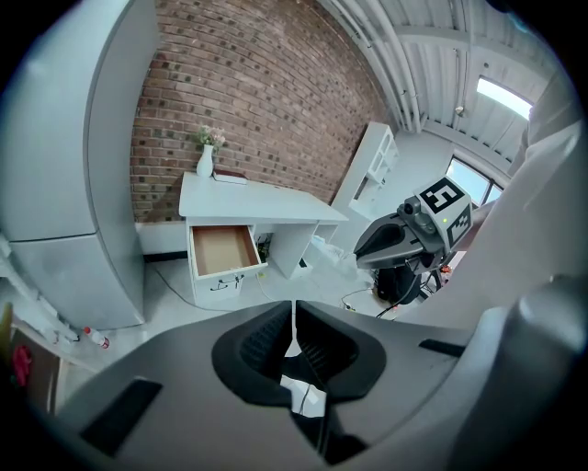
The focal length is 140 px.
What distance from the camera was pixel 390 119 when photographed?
180.1 centimetres

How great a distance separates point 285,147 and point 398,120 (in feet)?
8.280

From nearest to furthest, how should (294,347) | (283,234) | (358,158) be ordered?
(294,347), (283,234), (358,158)

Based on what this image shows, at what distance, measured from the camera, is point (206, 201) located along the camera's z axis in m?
0.568

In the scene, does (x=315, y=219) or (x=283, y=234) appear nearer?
(x=315, y=219)

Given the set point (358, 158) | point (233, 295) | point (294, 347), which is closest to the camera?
point (294, 347)

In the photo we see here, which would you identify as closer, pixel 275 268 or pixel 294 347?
pixel 294 347

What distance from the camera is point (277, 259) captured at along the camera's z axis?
1.591 meters

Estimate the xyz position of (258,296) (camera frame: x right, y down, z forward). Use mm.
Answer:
(-339, 569, 1150)

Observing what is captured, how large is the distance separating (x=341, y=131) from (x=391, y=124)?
1603 millimetres

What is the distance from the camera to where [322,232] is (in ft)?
4.961

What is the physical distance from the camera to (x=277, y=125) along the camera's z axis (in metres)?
1.018

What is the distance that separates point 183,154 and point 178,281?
3.280 feet

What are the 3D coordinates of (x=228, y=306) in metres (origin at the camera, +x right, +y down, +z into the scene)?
(-0.542, 0.586, 0.958)

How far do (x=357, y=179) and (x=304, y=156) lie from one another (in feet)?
2.868

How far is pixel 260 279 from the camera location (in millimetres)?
1324

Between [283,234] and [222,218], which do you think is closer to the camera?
[222,218]

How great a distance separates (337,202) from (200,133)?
1.871 m

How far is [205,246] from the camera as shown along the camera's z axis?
0.660m

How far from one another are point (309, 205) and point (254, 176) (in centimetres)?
57.3

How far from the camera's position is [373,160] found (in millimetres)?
1592

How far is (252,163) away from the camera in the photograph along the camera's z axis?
3.619ft

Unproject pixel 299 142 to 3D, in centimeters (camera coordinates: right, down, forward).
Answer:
(3.3, -91.0, 124.1)
